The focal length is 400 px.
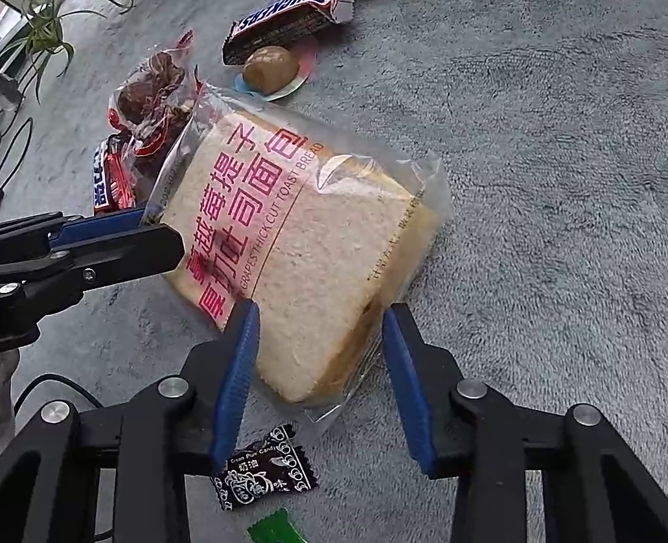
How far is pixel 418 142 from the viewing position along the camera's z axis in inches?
5.92

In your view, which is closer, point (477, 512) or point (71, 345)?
point (477, 512)

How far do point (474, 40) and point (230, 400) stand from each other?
0.539ft

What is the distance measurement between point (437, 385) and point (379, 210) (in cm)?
5.2

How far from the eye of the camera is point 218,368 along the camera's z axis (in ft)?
0.288

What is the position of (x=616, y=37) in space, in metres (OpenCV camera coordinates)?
(0.120, -0.090, 0.115)

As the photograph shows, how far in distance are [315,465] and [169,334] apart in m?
0.099

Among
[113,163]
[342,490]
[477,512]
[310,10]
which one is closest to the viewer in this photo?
[477,512]

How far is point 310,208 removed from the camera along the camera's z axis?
0.118 metres

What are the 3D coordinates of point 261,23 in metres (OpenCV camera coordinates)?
(-0.037, -0.127, 0.178)

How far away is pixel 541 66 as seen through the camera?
0.428 feet

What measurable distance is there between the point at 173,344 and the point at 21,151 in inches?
16.71

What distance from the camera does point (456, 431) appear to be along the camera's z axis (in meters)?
0.073

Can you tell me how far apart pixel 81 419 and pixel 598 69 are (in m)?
0.199

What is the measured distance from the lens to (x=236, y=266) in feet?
0.432

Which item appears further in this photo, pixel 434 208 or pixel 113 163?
pixel 113 163

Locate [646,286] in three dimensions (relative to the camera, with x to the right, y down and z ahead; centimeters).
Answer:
(10.3, 0.9, 10.3)

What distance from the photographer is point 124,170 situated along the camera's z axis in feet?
0.693

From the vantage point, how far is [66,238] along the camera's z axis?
0.506ft

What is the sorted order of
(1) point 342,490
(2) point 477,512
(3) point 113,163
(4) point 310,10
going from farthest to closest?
(3) point 113,163, (4) point 310,10, (1) point 342,490, (2) point 477,512

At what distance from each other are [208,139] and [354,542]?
0.165m

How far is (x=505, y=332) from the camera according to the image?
0.124 meters

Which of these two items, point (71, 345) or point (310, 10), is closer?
point (310, 10)
